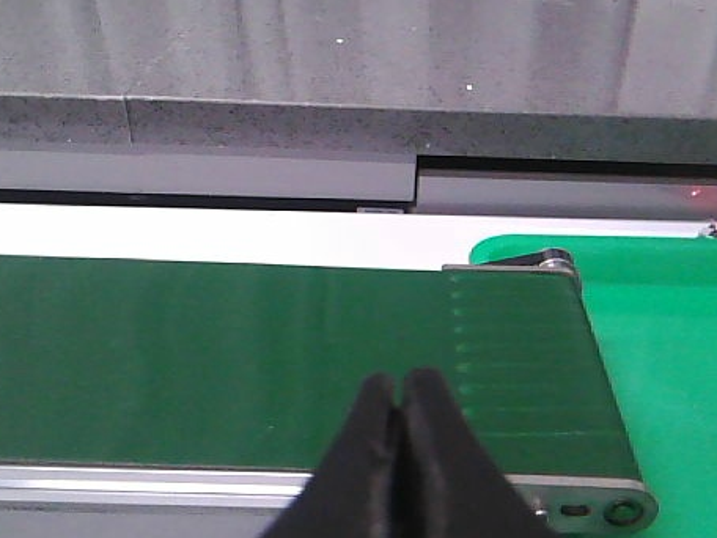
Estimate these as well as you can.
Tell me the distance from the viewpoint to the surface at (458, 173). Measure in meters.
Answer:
0.625
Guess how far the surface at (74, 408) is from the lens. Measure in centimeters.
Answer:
35.2
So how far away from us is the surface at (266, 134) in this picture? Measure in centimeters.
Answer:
60.1
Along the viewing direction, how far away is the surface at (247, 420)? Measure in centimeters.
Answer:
34.7
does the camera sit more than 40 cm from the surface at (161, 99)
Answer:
Yes
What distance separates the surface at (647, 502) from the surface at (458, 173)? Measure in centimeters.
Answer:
35.8
